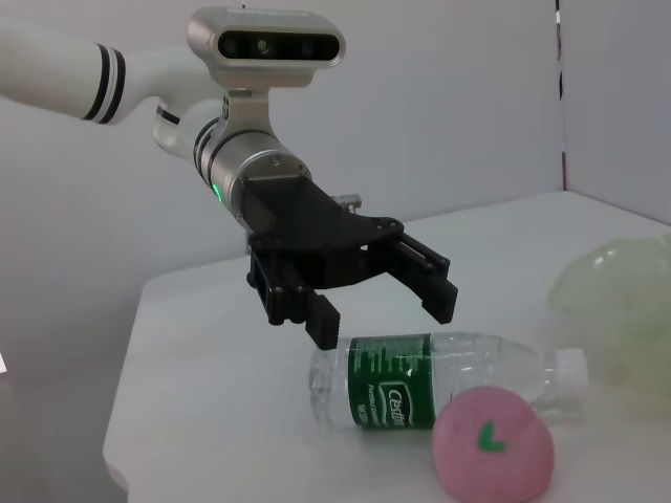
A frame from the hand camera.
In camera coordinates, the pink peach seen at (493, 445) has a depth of 35.1 cm.
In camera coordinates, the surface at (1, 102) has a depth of 74.3 cm.
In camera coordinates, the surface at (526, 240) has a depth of 74.6 cm.
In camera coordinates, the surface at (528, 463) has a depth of 34.8 cm.
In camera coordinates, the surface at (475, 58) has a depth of 83.4 cm.
